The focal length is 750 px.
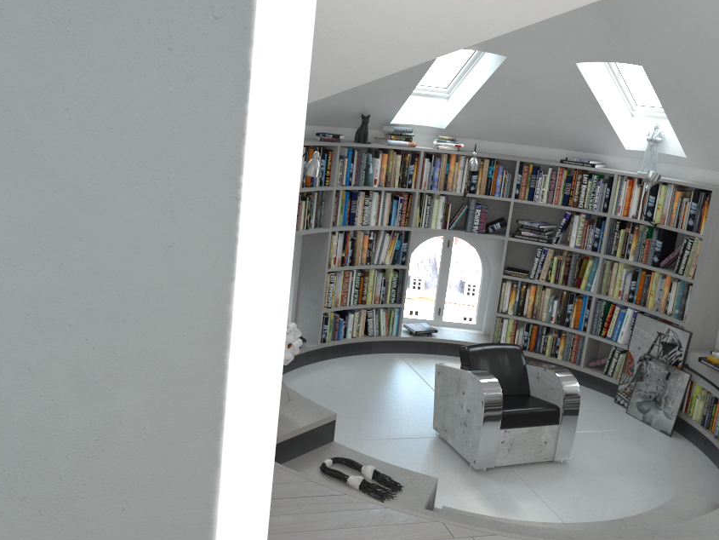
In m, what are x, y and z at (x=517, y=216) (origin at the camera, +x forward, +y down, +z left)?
(7.63, -0.54, -1.59)

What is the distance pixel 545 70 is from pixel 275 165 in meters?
4.82

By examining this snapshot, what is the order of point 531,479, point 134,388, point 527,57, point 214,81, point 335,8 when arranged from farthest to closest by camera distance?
1. point 527,57
2. point 531,479
3. point 335,8
4. point 134,388
5. point 214,81

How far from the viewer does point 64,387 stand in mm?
2042

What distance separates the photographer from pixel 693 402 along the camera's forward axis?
20.7 feet

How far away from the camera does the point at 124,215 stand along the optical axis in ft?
6.48

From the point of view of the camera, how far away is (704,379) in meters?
6.03

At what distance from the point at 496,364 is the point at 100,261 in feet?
14.0

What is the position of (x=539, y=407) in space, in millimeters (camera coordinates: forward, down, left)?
(5460, 985, -1287)

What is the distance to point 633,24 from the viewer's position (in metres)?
5.25

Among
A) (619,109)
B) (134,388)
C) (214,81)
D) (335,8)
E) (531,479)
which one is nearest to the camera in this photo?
(214,81)

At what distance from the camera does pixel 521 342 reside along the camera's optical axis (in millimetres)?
7574

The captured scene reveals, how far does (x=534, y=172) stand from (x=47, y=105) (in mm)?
5918

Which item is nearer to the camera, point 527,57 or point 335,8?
point 335,8

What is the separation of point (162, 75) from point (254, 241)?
1.65 feet

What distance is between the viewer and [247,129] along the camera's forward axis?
6.62 feet

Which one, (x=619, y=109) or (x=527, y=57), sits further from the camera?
(x=619, y=109)

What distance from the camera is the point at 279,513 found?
10.8 feet

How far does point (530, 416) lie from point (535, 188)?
2.62 m

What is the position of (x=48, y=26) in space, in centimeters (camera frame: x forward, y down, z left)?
(181, -59, 76)

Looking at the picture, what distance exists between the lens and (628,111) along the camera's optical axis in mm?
6854

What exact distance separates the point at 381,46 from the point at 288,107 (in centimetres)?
155
